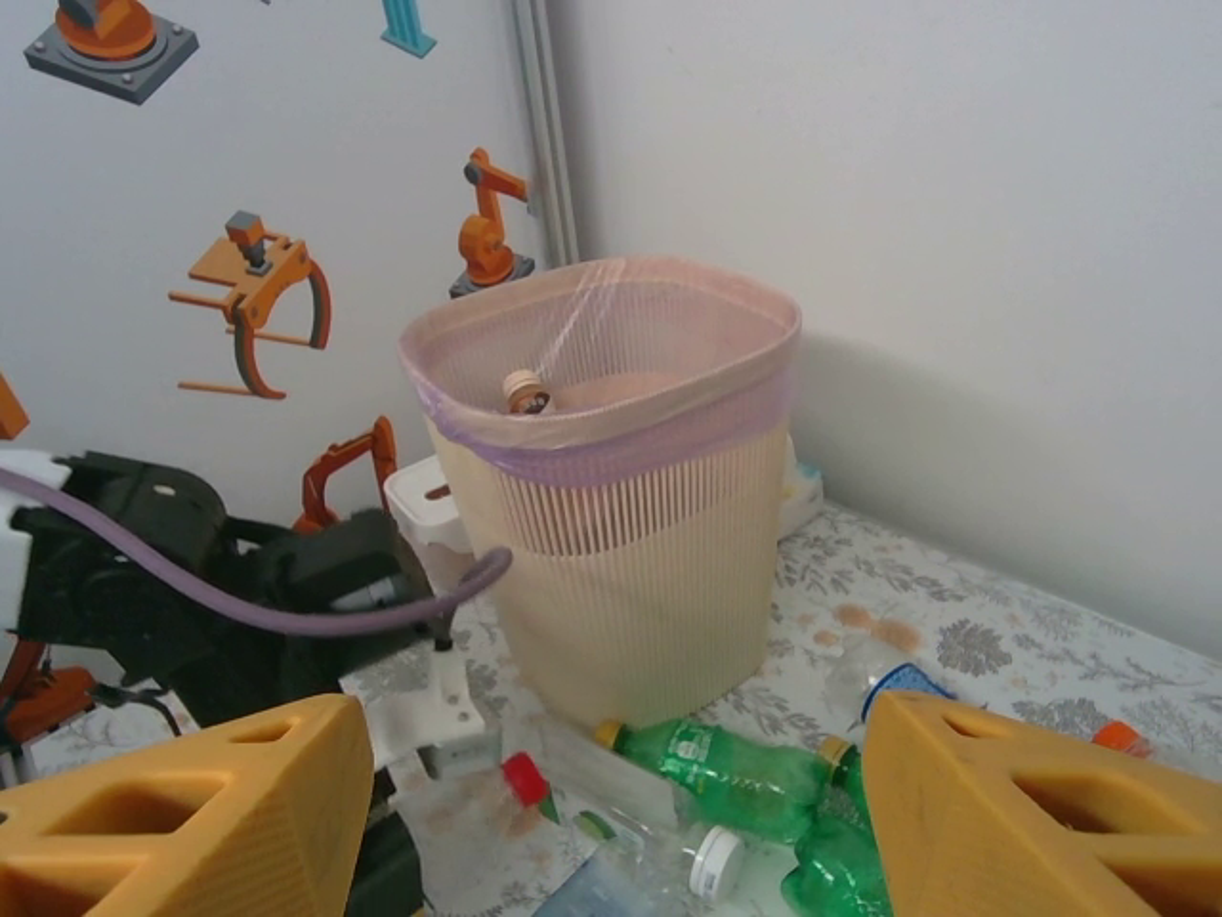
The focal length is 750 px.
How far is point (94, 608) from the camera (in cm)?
30.0
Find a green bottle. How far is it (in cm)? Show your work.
Pixel: (753, 788)
Edge pixels: (610, 748), (818, 803)
Size in the image = √((818 − 610)² + (803 − 748)²) = 215 px
True size ≈ 14.4 cm
Depth = focal length × true size / size in the image = 750 × 14.4 / 215 = 50.2 cm
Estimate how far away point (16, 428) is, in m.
0.630
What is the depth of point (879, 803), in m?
0.090
